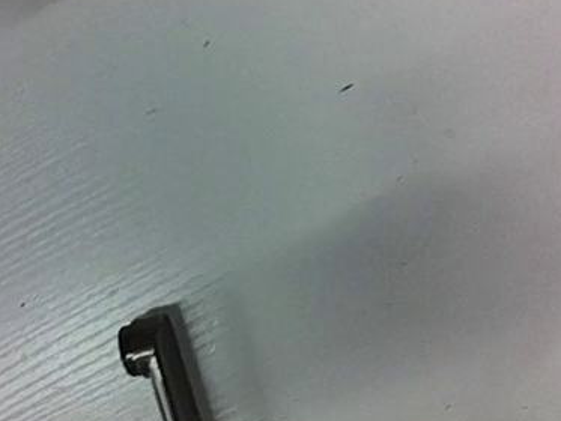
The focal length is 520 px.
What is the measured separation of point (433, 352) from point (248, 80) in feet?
0.516

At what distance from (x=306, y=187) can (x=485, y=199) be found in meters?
0.089

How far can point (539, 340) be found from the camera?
241 mm

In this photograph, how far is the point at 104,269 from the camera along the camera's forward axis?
0.756ft

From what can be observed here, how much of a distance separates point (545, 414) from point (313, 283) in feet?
0.485

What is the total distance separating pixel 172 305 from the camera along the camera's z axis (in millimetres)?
231

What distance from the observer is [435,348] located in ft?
0.778

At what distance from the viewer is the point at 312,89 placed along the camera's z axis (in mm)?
240

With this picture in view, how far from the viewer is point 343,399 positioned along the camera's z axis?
23.4 centimetres

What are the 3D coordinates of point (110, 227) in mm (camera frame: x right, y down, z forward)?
(-79, 8, 232)

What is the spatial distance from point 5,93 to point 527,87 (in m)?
0.269

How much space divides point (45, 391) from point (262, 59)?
0.635ft

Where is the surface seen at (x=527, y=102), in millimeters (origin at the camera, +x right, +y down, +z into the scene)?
(129, -55, 246)

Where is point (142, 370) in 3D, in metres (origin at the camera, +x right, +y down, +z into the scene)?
(-0.059, 0.069, 0.209)

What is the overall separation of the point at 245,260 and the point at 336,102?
85mm

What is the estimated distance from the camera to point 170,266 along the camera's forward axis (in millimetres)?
232

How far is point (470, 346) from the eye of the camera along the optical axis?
23.8cm

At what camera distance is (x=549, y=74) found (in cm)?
24.8
